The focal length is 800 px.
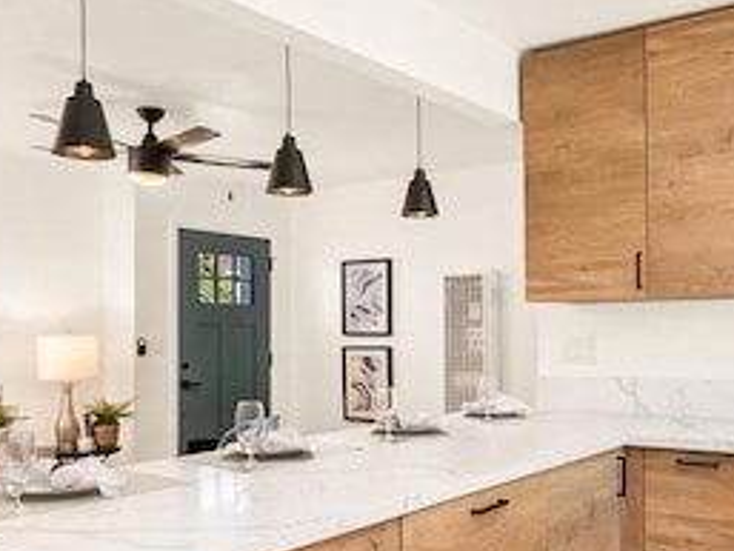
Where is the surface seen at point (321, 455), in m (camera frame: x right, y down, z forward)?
(-0.12, 0.52, 2.27)

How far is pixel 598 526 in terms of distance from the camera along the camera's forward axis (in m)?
2.44

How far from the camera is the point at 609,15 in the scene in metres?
2.87

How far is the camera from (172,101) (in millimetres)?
4321

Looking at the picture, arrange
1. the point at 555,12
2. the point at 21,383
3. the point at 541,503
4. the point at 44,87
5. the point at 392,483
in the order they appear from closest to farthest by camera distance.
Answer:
the point at 392,483 < the point at 541,503 < the point at 555,12 < the point at 44,87 < the point at 21,383

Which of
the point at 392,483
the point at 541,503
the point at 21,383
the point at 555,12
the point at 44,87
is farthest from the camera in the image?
the point at 21,383

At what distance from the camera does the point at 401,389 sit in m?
6.29

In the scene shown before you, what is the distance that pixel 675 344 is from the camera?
3093 mm

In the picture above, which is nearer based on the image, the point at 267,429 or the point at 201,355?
the point at 267,429

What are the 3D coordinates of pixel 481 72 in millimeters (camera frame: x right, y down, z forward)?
(453, -767, 3070)

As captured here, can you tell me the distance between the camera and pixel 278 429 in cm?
227

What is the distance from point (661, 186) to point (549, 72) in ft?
2.22

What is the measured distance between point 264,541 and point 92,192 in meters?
4.91

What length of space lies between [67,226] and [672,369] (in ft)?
14.0

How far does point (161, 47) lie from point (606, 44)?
1.81m

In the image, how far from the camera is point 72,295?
19.0 ft

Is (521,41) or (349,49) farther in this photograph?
(521,41)

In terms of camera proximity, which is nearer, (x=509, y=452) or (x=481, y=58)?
(x=509, y=452)

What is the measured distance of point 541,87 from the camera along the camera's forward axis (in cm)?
320

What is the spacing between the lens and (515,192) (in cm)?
572

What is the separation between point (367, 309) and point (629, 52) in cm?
388

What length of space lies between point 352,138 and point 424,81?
7.65ft

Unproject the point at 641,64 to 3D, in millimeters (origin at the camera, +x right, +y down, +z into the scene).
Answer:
(1032, -782, 2924)
